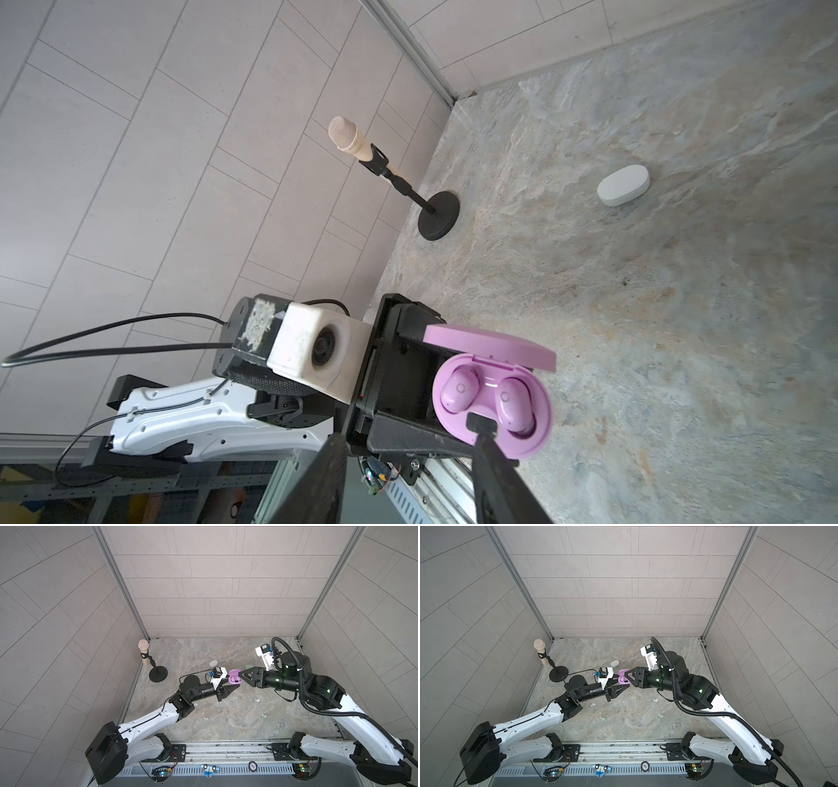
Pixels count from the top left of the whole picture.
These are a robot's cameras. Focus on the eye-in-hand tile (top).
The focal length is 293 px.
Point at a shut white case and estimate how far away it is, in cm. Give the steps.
Location: (622, 184)
Opposite edges: (616, 171), (632, 200)
Apparent size = √((632 − 616)² + (200 − 171)²) = 33 px
Actual size ≈ 4.5 cm
Distance = focal length × actual size ÷ apparent size = 293 × 4.5 ÷ 33 = 40.0 cm
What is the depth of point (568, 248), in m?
0.46
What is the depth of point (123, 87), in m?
0.50
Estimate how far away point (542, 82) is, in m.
0.61
